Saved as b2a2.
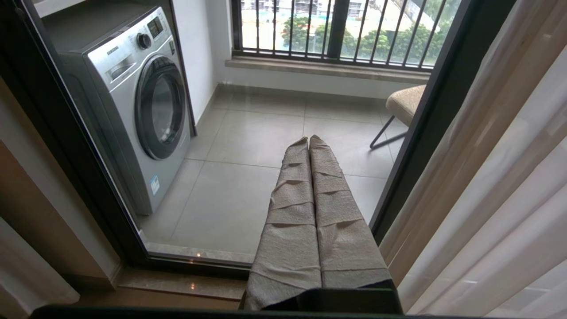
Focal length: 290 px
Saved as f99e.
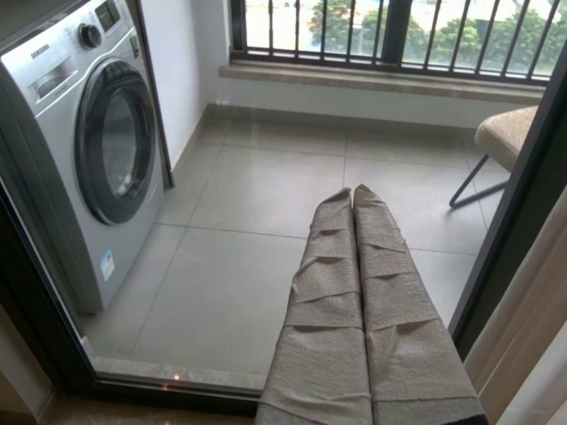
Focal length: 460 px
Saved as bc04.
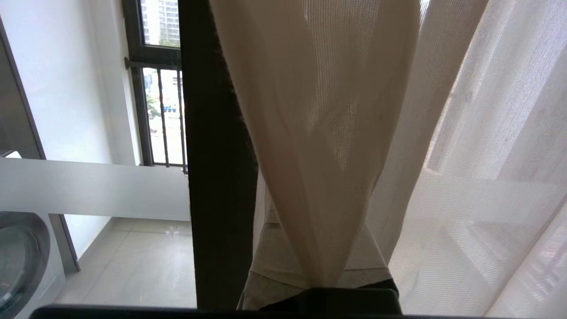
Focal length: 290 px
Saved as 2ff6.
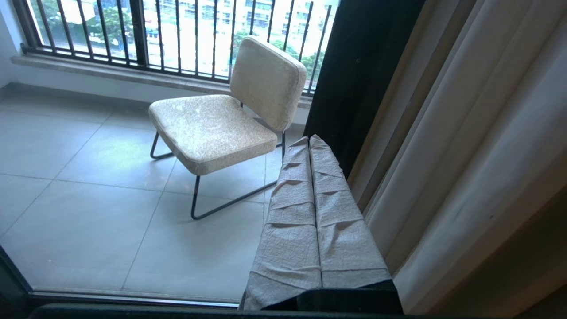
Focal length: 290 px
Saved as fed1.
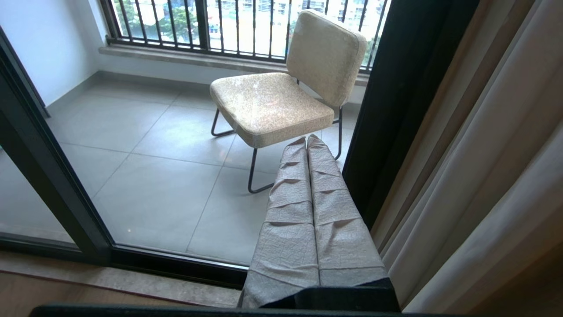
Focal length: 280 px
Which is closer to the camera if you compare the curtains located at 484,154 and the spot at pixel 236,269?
the curtains located at 484,154
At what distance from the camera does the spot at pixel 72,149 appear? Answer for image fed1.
5.5ft
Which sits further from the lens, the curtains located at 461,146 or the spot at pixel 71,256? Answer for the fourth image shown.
the spot at pixel 71,256
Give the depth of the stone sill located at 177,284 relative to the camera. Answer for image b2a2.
3.8ft
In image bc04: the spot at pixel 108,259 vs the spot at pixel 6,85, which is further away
the spot at pixel 108,259
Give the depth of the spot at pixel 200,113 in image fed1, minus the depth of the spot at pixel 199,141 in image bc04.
5.5ft
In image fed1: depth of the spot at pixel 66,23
6.2ft
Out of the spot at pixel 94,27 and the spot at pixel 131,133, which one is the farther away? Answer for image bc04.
the spot at pixel 131,133
